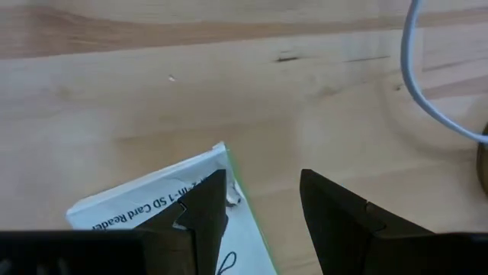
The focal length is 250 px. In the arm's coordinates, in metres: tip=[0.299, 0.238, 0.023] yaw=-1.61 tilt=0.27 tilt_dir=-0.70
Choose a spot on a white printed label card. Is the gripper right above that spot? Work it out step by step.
White printed label card: at (119, 208)
Where the gripper would land: (252, 163)
Offset right in the image ≈ -0.070 m
Offset up in the image ≈ -0.016 m
Image right, in the arm's axes = (cos(yaw), sin(yaw)) = (cos(-1.61), sin(-1.61)) = (-0.039, -0.999)
Image up, in the arm's axes = (-sin(yaw), cos(yaw)) = (0.999, -0.039)
Move = offset right × image right + offset up × image up = -0.070 × (-0.039, -0.999) + (-0.016) × (0.999, -0.039) = (-0.013, 0.071) m
Target = tip + move = (0.299, 0.238) + (-0.013, 0.071) = (0.286, 0.309) m
Length of the move = √((-0.013)² + 0.071²) = 0.072 m
Lined up (within 0.02 m)? 0.072 ≥ 0.02, so no
